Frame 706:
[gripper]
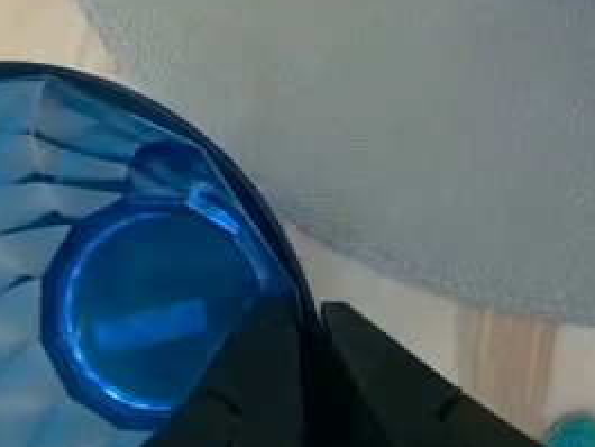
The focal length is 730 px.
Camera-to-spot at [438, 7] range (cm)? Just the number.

20.1

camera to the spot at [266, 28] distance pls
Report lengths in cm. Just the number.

20.2

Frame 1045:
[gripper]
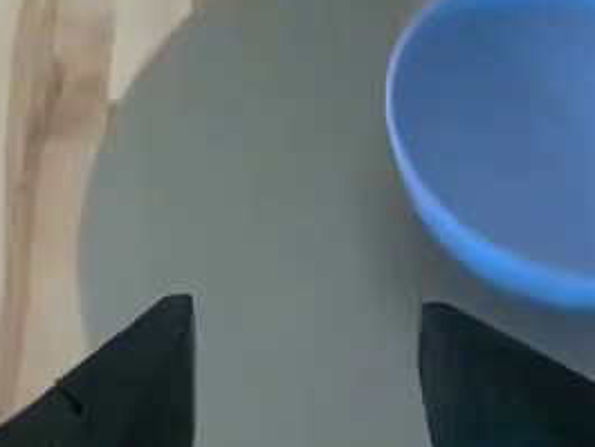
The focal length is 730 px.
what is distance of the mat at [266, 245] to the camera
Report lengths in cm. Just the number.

33.4

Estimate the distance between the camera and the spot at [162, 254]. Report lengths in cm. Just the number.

33.5

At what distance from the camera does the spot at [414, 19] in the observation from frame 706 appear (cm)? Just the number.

20.1

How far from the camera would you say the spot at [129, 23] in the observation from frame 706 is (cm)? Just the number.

20.4

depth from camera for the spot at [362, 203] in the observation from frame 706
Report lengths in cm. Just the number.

20.3

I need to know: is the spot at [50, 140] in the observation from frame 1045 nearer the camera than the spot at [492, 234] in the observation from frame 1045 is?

Nope.

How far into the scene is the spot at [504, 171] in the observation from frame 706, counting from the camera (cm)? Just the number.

20.1

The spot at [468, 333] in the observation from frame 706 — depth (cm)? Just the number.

20.3

